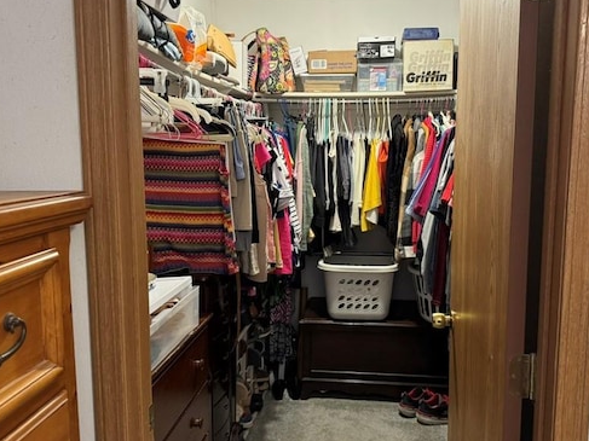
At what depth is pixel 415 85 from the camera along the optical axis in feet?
10.1

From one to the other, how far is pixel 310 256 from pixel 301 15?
1630 millimetres

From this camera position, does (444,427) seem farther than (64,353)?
Yes

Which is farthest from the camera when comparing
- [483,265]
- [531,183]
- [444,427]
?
[444,427]

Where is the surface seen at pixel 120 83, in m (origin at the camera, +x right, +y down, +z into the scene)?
(-0.28, -0.22, 0.85)

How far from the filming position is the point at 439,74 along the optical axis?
3058 mm

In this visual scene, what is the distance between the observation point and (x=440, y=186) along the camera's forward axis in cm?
236

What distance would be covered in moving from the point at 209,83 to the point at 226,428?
1.67 m

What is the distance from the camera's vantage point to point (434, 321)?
159cm

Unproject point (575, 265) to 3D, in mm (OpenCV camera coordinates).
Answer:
(442, 70, 806)

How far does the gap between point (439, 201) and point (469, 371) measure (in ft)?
3.71

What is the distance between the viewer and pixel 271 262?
95.0 inches

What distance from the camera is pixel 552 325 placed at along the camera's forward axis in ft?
2.79

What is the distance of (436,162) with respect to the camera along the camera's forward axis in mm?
2576

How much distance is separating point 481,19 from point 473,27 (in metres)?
0.11

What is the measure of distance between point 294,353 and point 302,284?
0.49 m

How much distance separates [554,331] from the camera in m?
0.84

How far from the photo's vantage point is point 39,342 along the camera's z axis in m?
0.75

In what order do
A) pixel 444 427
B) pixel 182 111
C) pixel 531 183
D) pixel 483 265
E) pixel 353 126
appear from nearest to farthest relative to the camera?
pixel 531 183, pixel 483 265, pixel 182 111, pixel 444 427, pixel 353 126

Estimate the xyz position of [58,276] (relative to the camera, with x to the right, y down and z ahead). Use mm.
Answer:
(-347, 82, 785)

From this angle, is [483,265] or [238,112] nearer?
[483,265]

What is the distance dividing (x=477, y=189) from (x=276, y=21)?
2622mm

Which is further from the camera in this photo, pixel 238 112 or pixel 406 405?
pixel 406 405
